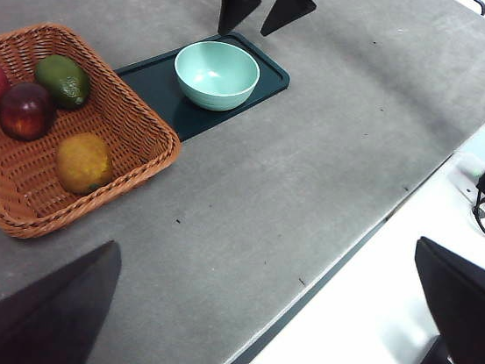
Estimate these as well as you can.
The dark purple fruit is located 43.4 cm from the end effector's fingertips.
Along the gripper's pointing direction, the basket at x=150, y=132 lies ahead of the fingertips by 35.1 cm.
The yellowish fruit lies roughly 36.3 cm from the fingertips.
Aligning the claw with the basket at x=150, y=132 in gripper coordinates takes 14.4 cm to the left and 7.3 cm down.
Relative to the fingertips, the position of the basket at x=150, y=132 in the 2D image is higher.
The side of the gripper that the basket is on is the left.
